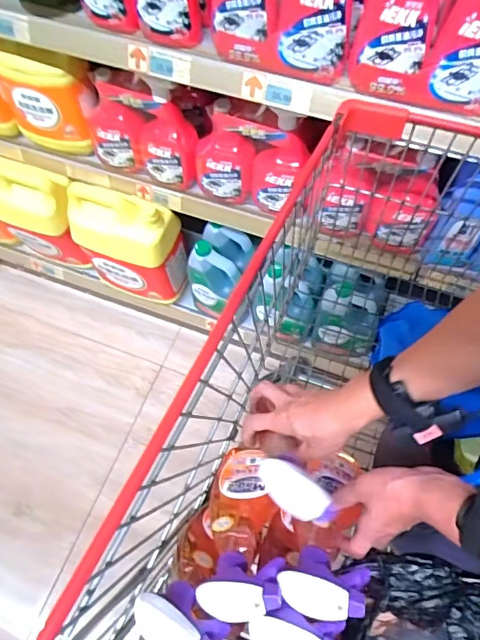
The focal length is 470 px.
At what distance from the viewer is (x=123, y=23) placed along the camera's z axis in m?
0.708

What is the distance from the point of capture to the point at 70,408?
1.250 m

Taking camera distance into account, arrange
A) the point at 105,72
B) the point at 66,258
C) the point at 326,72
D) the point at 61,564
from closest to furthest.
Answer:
the point at 326,72 → the point at 105,72 → the point at 61,564 → the point at 66,258

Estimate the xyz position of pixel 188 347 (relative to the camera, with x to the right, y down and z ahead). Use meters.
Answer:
(-0.150, 0.080, 1.364)

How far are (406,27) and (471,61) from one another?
0.301 ft

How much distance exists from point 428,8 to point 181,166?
49.7 cm

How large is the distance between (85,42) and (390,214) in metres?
0.575

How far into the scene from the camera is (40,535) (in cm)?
111.4

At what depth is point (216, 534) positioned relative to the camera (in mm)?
545

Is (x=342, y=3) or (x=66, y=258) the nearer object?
(x=342, y=3)

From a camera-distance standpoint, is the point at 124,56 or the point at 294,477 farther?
the point at 124,56

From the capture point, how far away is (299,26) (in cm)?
62.1

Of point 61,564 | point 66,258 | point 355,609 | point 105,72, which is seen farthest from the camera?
point 66,258

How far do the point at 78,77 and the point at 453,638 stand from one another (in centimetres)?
106.6

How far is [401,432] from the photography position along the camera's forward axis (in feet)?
1.532

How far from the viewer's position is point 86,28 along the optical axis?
2.414ft

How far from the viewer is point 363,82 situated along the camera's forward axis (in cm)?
65.0

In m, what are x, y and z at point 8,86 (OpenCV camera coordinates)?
(-0.451, -0.455, 0.916)

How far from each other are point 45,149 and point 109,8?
16.51 inches

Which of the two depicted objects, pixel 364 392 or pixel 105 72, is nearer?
pixel 364 392

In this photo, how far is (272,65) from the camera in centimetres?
67.4

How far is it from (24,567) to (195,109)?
3.572ft

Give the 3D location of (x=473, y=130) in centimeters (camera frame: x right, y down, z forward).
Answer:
(27.8, -22.6, 56.2)
